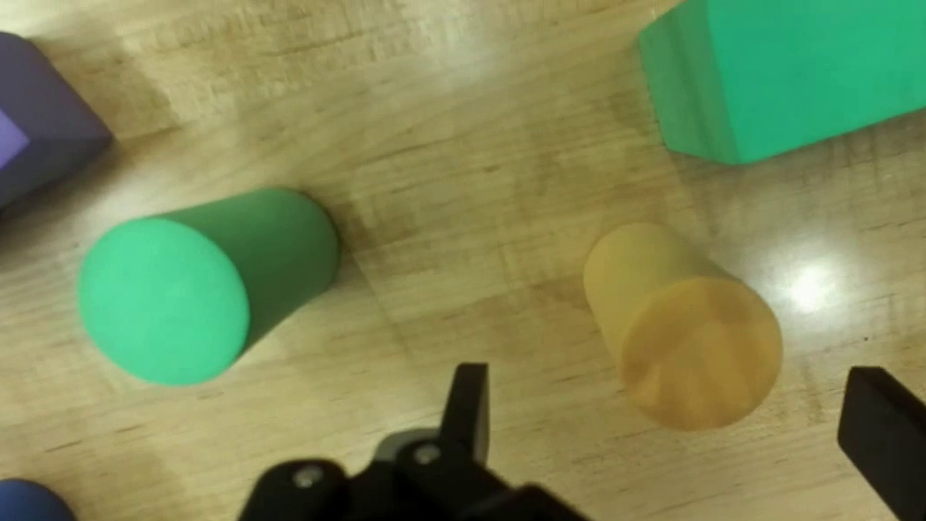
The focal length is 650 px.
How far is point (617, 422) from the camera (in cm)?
23.5
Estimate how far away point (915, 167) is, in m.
0.213
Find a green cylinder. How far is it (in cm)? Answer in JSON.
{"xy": [199, 272], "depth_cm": 14.2}
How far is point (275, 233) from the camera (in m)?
0.172
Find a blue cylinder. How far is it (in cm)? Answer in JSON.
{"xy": [26, 514], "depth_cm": 22.4}
